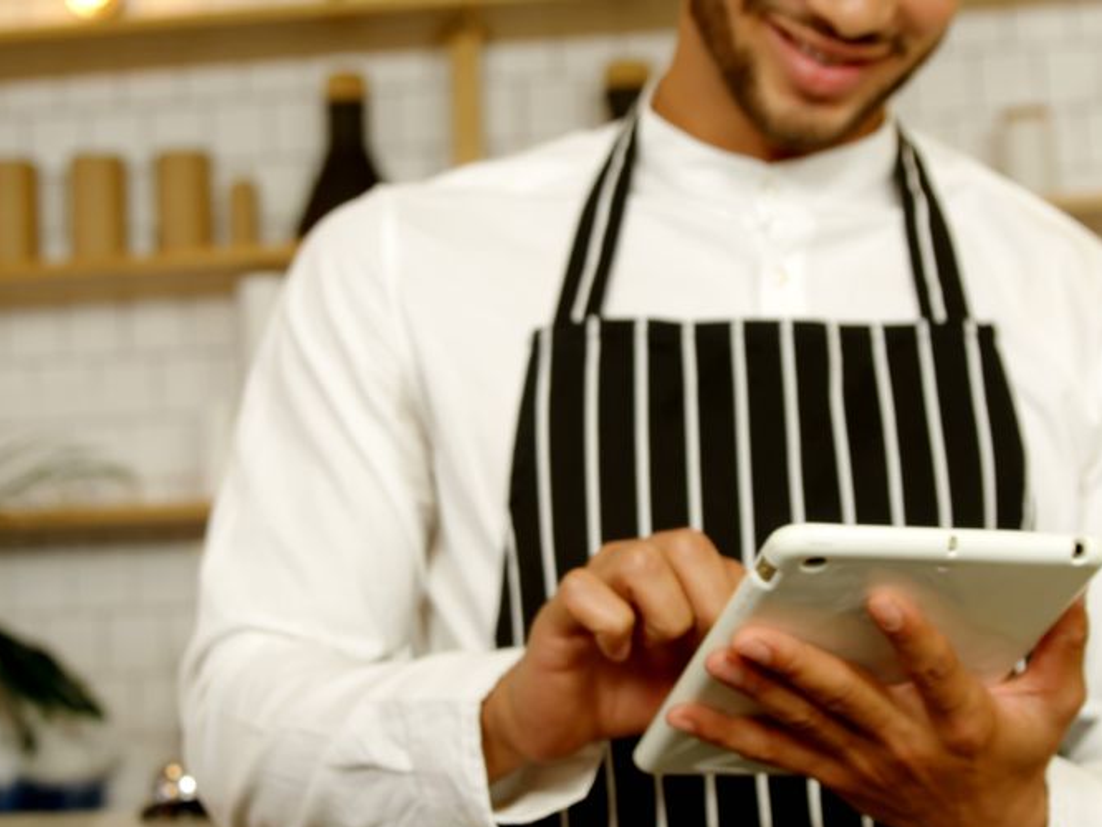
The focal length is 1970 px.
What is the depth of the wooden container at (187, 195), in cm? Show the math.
Edges: (182, 148), (187, 251)
Real size ≈ 19.0 cm
Size in pixels = √((187 − 182)² + (251 − 148)²) = 103 px
Distance from the camera = focal length × real size / size in pixels = 1970 × 19.0 / 103 = 363.4 cm
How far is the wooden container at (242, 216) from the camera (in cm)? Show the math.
Edges: (245, 178), (244, 246)
Real size ≈ 12.5 cm
Size in pixels = √((245 − 244)² + (246 − 178)²) = 68 px
Distance from the camera = focal length × real size / size in pixels = 1970 × 12.5 / 68 = 362.1 cm
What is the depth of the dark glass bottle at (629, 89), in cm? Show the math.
Edges: (622, 59), (622, 118)
Real size ≈ 10.7 cm
Size in pixels = 118 − 59 = 59 px
Distance from the camera = focal length × real size / size in pixels = 1970 × 10.7 / 59 = 357.3 cm
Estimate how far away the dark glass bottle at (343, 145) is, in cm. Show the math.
Edges: (338, 71), (304, 238)
Real size ≈ 31.1 cm
Size in pixels = √((338 − 304)² + (238 − 71)²) = 170 px
Distance from the camera = focal length × real size / size in pixels = 1970 × 31.1 / 170 = 360.4 cm
